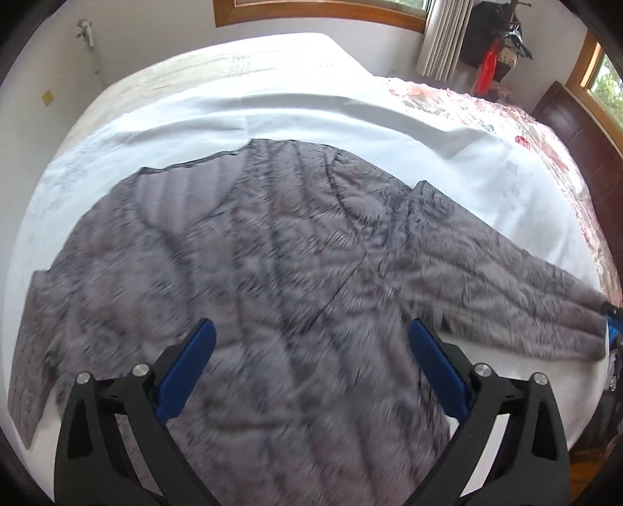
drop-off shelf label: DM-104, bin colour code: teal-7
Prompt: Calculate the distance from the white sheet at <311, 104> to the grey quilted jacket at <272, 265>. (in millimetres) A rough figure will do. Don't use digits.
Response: Three hundred seven millimetres.

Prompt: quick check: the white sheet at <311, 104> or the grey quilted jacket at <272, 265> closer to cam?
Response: The grey quilted jacket.

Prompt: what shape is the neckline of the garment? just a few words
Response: rounded, like a scoop

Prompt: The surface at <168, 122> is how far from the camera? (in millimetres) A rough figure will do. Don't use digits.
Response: Three hundred fifty-three millimetres.

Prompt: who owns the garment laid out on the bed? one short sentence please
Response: i can't tell who owns it from the photo.

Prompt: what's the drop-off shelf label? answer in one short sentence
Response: the drop-off shelf label is DM-104.

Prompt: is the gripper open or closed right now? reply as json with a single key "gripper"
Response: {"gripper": "open"}

